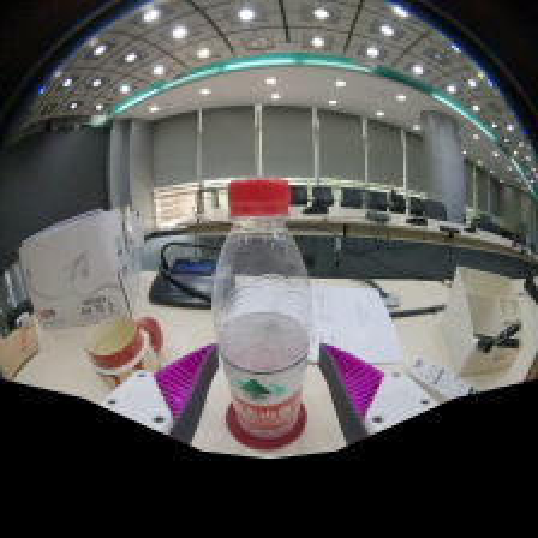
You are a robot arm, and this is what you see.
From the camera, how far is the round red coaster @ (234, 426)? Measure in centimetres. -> I'd say 17.4 centimetres.
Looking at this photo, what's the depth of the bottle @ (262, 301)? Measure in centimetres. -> I'd say 10.3 centimetres.
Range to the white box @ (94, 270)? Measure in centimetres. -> About 28.8 centimetres from the camera.
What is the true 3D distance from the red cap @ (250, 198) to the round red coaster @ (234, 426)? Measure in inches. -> 8.7 inches or so.
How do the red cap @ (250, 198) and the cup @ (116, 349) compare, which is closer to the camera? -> It looks like the red cap is nearer.
